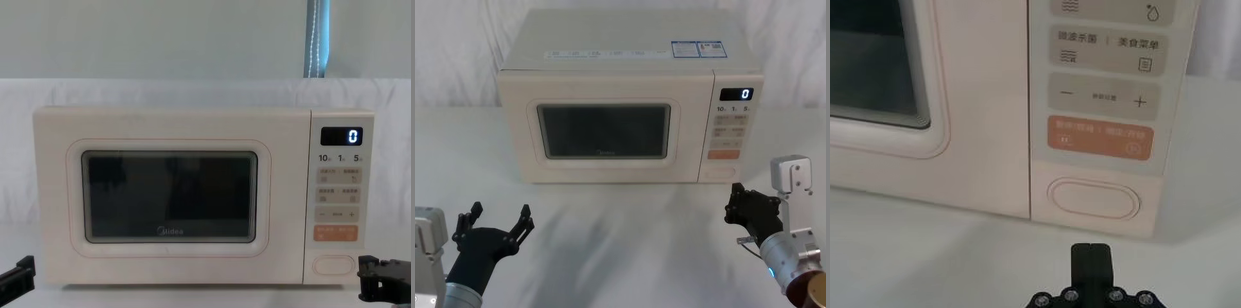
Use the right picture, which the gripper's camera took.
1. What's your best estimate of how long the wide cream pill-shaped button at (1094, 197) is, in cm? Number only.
5.7
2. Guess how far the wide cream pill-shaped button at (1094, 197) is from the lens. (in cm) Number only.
25.7
